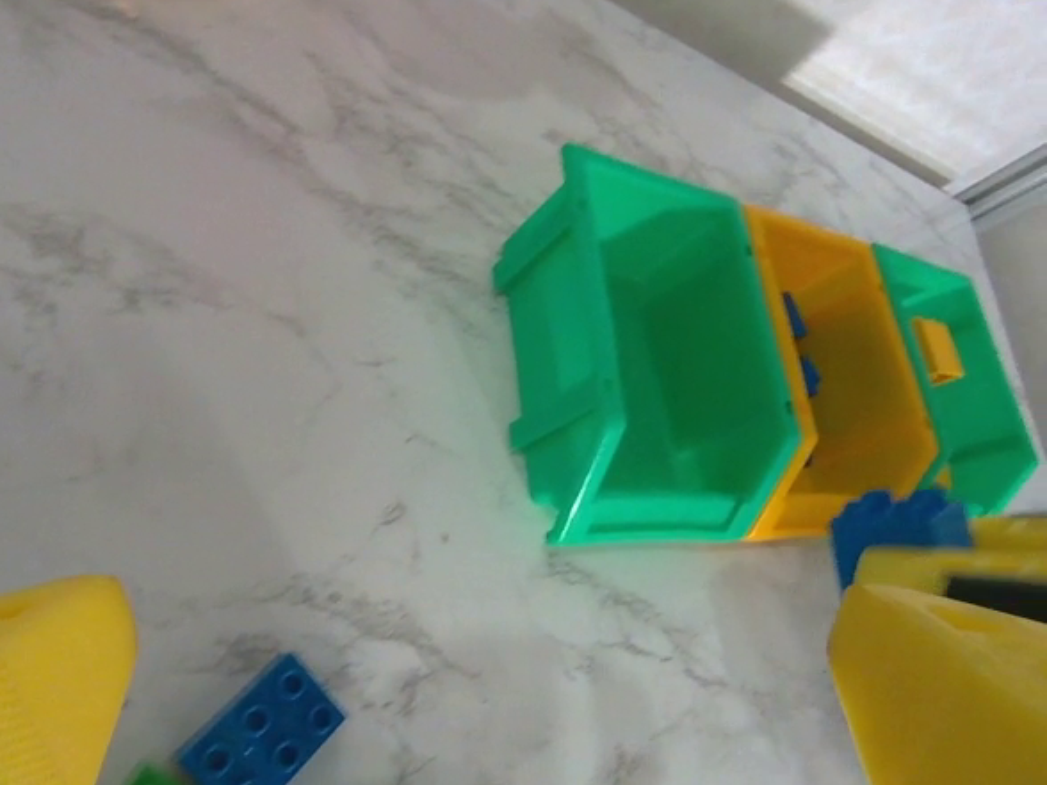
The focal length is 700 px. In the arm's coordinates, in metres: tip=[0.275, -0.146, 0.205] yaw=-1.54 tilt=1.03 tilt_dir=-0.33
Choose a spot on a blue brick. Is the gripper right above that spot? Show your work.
Blue brick: at (260, 734)
Where the gripper would land: (210, 669)
Gap right in the image ≈ 0.014 m
Gap up in the image ≈ -0.020 m
Image right, in the arm's axes = (cos(yaw), sin(yaw)) = (cos(-1.54), sin(-1.54)) = (0.031, -1.000)
Image up, in the arm's axes = (-sin(yaw), cos(yaw)) = (1.000, 0.031)
Move = gap right × image right + gap up × image up = 0.014 × (0.031, -1.000) + (-0.020) × (1.000, 0.031) = (-0.020, -0.015) m
Target = tip + move = (0.275, -0.146) + (-0.020, -0.015) = (0.255, -0.161) m
Length of the move = √((-0.020)² + (-0.015)²) = 0.025 m
Lined up (within 0.02 m)? 0.025 ≥ 0.02, so no
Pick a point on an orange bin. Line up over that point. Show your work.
Orange bin: at (852, 387)
Where the gripper would land: (210, 669)
Gap right in the image ≈ 0.349 m
Gap up in the image ≈ 0.175 m
Image right, in the arm's axes = (cos(yaw), sin(yaw)) = (cos(-1.54), sin(-1.54)) = (0.031, -1.000)
Image up, in the arm's axes = (-sin(yaw), cos(yaw)) = (1.000, 0.031)
Move = gap right × image right + gap up × image up = 0.349 × (0.031, -1.000) + 0.175 × (1.000, 0.031) = (0.186, -0.344) m
Target = tip + move = (0.275, -0.146) + (0.186, -0.344) = (0.461, -0.490) m
Length of the move = √(0.186² + (-0.344)²) = 0.391 m
Lined up already (within 0.02 m)? 0.391 ≥ 0.02, so no
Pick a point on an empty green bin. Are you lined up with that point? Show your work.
Empty green bin: at (656, 360)
Where the gripper would land: (210, 669)
Gap right in the image ≈ 0.226 m
Gap up in the image ≈ 0.180 m
Image right, in the arm's axes = (cos(yaw), sin(yaw)) = (cos(-1.54), sin(-1.54)) = (0.031, -1.000)
Image up, in the arm's axes = (-sin(yaw), cos(yaw)) = (1.000, 0.031)
Move = gap right × image right + gap up × image up = 0.226 × (0.031, -1.000) + 0.180 × (1.000, 0.031) = (0.187, -0.220) m
Target = tip + move = (0.275, -0.146) + (0.187, -0.220) = (0.462, -0.366) m
Length of the move = √(0.187² + (-0.220)²) = 0.289 m
Lined up (within 0.02 m)? 0.289 ≥ 0.02, so no
